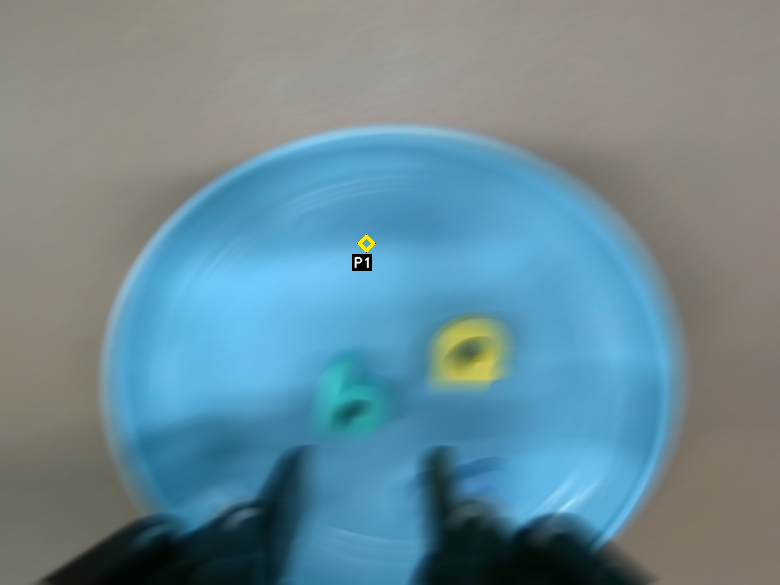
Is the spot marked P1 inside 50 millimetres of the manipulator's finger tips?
no
